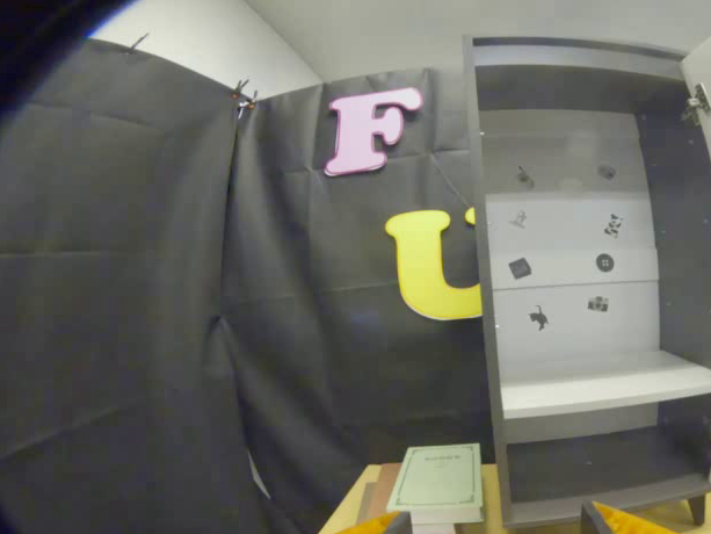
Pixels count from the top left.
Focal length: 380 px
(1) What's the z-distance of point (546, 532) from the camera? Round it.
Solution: 46 cm.
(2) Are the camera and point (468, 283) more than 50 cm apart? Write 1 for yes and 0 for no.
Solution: 1
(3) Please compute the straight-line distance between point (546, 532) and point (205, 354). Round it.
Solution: 96 cm.
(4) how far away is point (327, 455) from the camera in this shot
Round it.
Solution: 96 cm.
